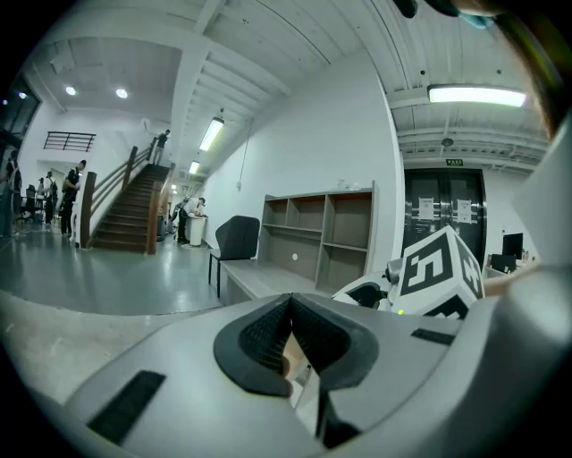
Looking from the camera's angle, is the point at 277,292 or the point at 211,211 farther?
the point at 211,211

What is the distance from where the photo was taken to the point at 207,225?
3284 millimetres

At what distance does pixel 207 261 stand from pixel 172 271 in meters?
0.712

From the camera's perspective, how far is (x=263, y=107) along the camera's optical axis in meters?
1.694

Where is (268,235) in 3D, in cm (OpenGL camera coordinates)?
(-16.6, -7.3, -122.6)

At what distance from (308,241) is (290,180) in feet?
1.824

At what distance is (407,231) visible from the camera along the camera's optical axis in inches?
89.62

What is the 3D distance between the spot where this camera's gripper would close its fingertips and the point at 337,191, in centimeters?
68.7

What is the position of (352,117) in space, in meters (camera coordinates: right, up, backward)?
(0.451, 0.756, -0.719)

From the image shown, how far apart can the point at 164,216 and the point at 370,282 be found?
444.4cm

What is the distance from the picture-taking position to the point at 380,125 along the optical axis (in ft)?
1.956

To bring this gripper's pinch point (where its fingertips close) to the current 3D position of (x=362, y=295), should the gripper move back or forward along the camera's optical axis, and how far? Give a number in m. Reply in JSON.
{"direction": "forward", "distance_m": 0.069}

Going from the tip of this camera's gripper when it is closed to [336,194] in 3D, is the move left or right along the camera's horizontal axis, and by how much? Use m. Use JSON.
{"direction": "right", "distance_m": 0.266}

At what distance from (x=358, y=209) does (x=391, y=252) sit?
28.9 centimetres

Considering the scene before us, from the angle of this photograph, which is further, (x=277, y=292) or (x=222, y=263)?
(x=222, y=263)

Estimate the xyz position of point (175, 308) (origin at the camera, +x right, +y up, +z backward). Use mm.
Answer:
(-902, -654, -816)

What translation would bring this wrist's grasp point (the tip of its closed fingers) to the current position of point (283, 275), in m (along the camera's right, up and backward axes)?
(-0.029, -0.279, -0.808)

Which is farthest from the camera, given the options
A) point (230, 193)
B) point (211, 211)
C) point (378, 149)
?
point (211, 211)

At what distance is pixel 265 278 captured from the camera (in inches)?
32.02

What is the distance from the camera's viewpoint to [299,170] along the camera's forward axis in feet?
3.470

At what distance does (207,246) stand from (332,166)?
3522mm

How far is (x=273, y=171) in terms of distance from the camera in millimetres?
1322

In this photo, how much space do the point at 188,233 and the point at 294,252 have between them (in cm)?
339.9

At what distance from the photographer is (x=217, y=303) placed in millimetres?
1056

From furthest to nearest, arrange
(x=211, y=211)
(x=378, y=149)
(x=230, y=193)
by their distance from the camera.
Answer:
(x=211, y=211), (x=230, y=193), (x=378, y=149)

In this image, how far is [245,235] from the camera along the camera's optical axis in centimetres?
119.7
